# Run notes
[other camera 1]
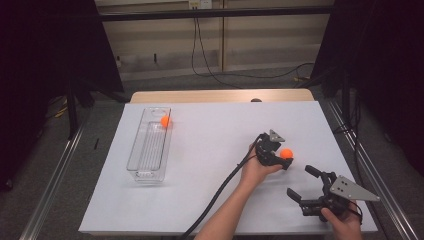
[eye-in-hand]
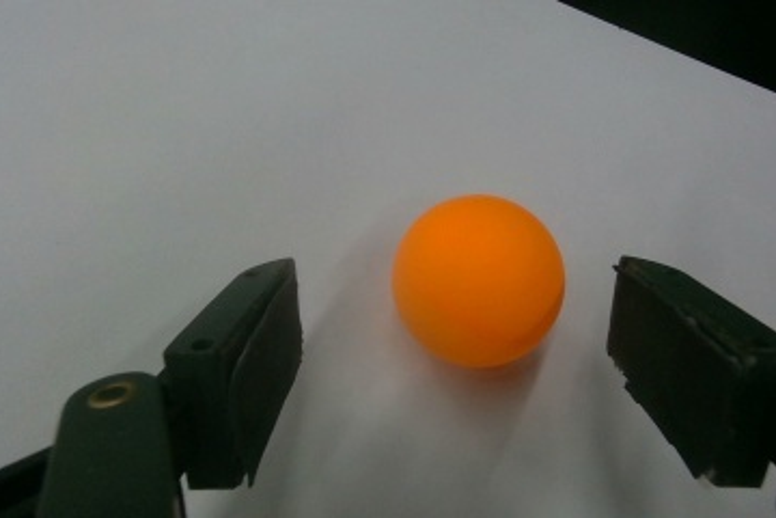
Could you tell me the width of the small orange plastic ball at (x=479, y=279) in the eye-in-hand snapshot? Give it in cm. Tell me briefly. Maybe 4 centimeters.
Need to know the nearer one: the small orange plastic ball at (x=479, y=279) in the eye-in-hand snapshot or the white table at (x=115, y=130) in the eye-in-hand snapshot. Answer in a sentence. The small orange plastic ball is closest.
